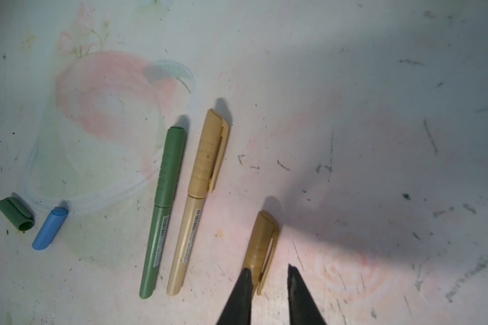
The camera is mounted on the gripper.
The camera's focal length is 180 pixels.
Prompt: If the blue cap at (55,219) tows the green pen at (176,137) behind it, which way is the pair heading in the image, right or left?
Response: left

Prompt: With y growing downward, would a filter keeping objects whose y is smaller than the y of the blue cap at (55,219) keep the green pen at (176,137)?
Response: yes

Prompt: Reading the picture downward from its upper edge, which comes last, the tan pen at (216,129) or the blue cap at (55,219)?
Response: the blue cap

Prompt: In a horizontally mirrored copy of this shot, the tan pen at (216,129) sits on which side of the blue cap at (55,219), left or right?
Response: left

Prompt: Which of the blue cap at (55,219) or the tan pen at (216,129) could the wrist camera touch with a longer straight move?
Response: the blue cap

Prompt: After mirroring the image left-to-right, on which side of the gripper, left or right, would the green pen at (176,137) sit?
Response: right

